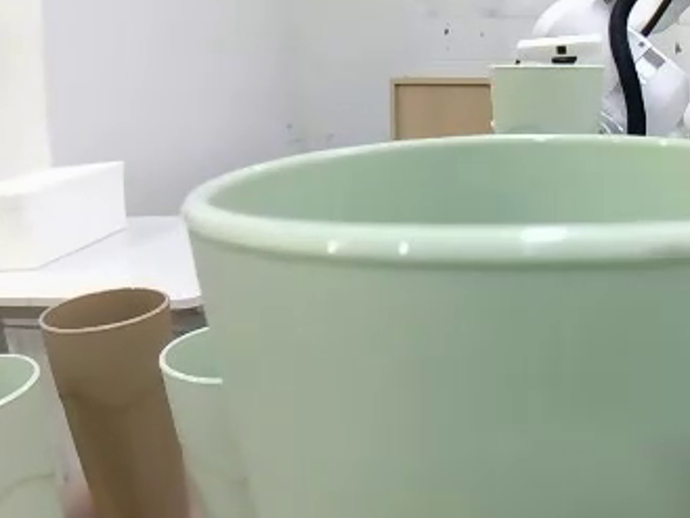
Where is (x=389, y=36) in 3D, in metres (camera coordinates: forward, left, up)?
(3.592, -0.187, 1.077)

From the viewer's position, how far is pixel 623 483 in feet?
0.185

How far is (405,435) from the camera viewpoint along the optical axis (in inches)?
2.34

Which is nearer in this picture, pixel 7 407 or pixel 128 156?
pixel 7 407

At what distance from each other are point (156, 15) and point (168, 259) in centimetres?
140.3

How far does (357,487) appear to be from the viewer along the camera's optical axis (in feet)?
0.211

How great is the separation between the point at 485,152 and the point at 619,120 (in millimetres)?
648

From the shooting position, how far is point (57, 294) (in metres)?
1.158

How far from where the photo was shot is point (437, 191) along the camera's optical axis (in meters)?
0.117

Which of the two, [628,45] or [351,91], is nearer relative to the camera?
[628,45]

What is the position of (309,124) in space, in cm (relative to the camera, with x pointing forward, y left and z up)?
(379.1, 18.8, 67.2)

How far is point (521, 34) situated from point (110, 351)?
131.28 inches

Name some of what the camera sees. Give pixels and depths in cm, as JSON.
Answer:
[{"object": "held tumbler", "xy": [535, 485], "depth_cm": 5.7}]

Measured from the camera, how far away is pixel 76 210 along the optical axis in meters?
1.468

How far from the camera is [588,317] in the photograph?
0.052m

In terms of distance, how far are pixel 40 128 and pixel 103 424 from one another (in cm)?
168.9

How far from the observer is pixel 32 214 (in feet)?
4.371

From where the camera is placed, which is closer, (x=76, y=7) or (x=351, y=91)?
(x=76, y=7)
